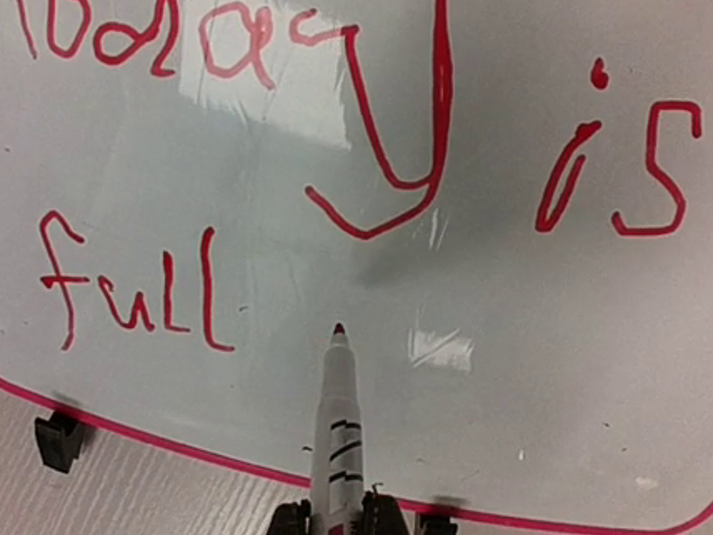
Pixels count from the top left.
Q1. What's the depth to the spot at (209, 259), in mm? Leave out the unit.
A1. 173

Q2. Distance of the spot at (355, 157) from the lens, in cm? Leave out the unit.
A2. 14.9

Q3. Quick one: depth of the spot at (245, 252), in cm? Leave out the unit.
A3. 16.9

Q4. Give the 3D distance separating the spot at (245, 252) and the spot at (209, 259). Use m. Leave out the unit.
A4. 0.013

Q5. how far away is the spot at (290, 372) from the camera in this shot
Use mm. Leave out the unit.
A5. 193

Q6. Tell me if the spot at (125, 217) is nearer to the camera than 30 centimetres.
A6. Yes

